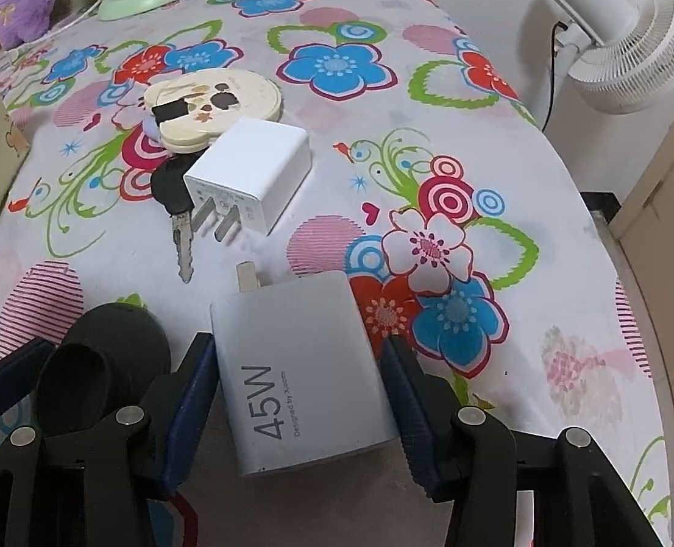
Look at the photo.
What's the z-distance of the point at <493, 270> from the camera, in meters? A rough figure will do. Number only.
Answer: 0.15
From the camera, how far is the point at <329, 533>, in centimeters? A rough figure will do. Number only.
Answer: 10
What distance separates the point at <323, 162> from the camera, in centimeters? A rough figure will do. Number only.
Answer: 18
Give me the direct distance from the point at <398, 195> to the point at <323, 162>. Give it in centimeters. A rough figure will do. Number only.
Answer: 4
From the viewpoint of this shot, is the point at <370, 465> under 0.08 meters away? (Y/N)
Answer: N
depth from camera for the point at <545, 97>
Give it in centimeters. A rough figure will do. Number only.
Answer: 55
